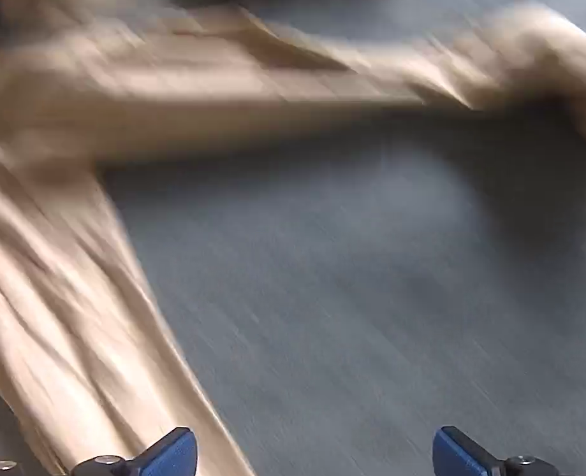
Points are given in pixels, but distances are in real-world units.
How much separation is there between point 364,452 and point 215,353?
0.119 m

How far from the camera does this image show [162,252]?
357mm

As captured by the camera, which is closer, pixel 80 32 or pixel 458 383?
pixel 458 383

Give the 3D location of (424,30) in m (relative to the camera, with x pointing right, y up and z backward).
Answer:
(0.126, 0.212, -0.432)

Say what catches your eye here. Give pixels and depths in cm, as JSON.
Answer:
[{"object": "beige garment", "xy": [64, 293], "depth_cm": 34.2}, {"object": "blue-grey bed cover", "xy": [447, 300], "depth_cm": 30.4}]

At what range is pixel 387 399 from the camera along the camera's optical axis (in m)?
0.281

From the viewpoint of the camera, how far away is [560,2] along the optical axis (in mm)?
439

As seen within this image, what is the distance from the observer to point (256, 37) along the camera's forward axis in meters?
0.436

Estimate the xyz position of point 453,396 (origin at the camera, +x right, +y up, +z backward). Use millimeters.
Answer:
(101, -97, -274)

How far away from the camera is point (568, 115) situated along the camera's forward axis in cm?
35.9

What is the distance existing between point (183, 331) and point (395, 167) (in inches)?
7.82

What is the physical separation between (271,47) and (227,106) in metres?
0.081

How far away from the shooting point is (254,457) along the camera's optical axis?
27.7 cm

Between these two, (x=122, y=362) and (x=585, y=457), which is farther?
(x=122, y=362)

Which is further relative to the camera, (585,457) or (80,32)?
(80,32)

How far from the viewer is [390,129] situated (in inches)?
14.83

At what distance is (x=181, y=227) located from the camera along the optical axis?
1.195ft

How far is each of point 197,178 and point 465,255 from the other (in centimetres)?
21.7
